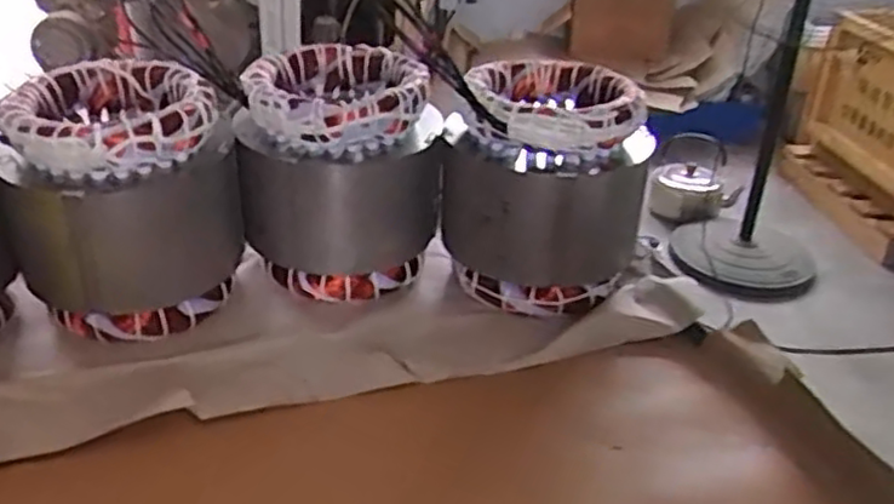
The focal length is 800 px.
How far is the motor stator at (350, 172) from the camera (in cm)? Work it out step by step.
Endpoints: (337, 44), (337, 302)
True size ≈ 20.0 cm
Size in the image = 302 − 44 = 258 px
Distance from the camera = focal length × true size ÷ size in the image = 800 × 20.0 ÷ 258 = 62.0 cm
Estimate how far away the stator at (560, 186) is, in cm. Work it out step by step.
Endpoints: (543, 58), (543, 316)
True size ≈ 19.5 cm
Size in the image = 316 − 58 = 258 px
Distance from the camera = focal length × true size ÷ size in the image = 800 × 19.5 ÷ 258 = 60.5 cm
